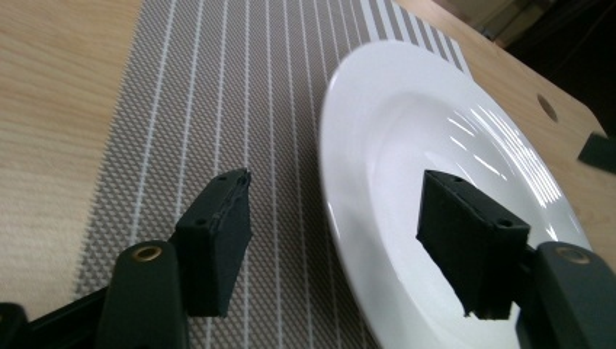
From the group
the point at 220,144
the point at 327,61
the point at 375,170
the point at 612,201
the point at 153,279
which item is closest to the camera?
the point at 153,279

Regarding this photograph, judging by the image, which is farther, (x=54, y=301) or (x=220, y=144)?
(x=220, y=144)

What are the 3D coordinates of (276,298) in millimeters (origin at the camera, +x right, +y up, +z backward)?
(-12, -46, -116)

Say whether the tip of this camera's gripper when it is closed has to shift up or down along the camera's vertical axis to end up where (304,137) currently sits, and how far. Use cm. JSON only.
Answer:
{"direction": "up", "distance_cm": 2.6}

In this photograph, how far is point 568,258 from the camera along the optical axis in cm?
6.1

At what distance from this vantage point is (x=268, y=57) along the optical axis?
171mm

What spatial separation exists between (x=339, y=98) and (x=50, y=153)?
102mm

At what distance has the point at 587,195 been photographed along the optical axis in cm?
36.8

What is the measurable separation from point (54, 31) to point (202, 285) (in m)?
0.114

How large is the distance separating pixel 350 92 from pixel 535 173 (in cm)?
16.5

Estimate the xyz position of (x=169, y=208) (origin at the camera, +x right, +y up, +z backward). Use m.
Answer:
(-0.048, -0.012, -0.110)

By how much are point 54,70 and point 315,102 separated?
115 mm

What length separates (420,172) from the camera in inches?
7.58

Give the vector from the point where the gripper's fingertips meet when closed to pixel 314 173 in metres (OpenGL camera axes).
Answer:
(-0.007, 0.008, -0.039)

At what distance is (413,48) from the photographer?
0.615 feet

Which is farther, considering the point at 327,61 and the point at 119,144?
the point at 327,61

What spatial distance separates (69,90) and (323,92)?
0.392ft

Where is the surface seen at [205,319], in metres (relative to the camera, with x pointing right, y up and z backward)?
(-0.033, -0.046, -0.101)

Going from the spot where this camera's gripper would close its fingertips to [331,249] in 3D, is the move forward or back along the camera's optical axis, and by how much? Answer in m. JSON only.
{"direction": "forward", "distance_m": 0.026}

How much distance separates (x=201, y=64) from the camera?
144mm

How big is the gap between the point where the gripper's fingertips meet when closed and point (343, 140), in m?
0.023

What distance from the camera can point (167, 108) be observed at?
0.126 metres

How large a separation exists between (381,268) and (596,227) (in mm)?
364

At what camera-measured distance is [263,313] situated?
0.111 meters

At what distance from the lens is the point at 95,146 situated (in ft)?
0.346

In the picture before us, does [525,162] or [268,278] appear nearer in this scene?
[268,278]

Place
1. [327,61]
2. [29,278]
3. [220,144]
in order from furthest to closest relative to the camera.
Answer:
1. [327,61]
2. [220,144]
3. [29,278]
